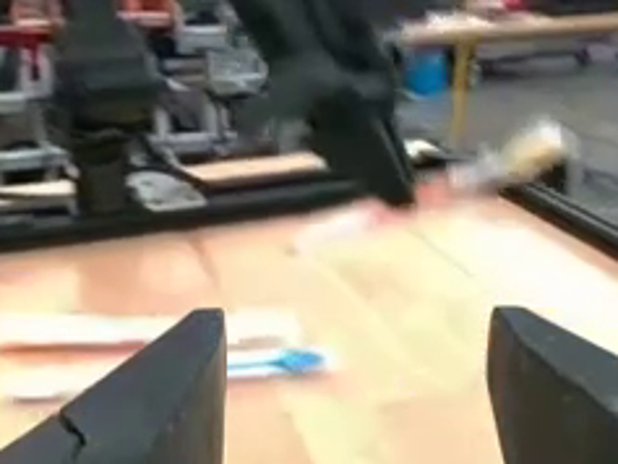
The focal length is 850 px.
Estimate the distance from the camera to point 507,290. (Unit: centimeters) Write numbers in words.

sixty-one centimetres

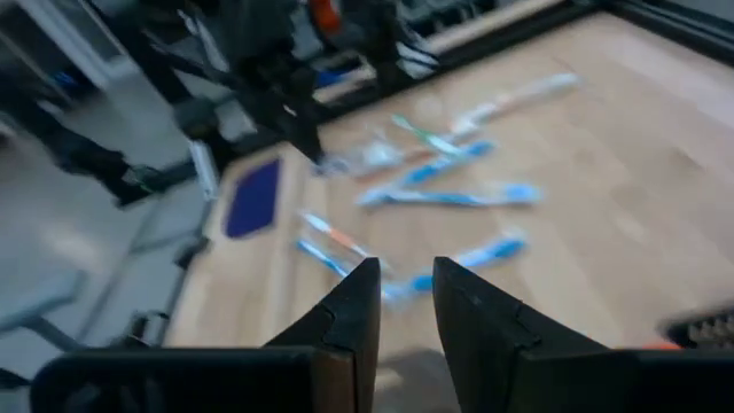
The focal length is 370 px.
Estimate the distance from the camera to point 68,30. (Unit: centimeters) Write numbers in words.

four hundred forty-six centimetres

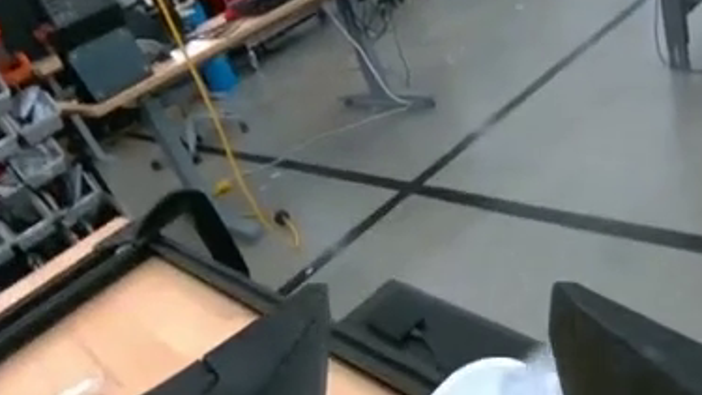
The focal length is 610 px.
Estimate the distance from the camera to point 216,165. (Unit: centimeters) Write numbers in words.

three hundred fifty-one centimetres

